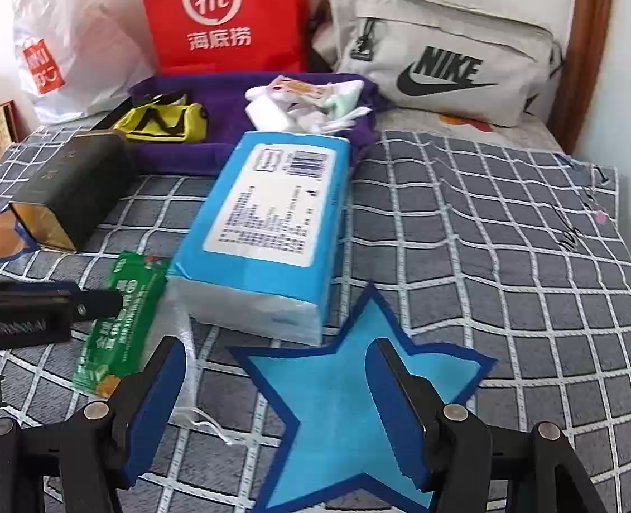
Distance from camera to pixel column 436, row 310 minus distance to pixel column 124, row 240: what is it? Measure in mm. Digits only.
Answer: -46
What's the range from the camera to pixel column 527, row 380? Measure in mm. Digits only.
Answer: 191
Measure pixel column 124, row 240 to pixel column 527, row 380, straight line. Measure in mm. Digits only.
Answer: 338
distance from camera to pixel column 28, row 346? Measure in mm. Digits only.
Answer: 98
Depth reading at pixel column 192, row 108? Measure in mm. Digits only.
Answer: 353
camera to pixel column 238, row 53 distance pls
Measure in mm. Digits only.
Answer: 420
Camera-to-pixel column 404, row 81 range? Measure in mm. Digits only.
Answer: 404
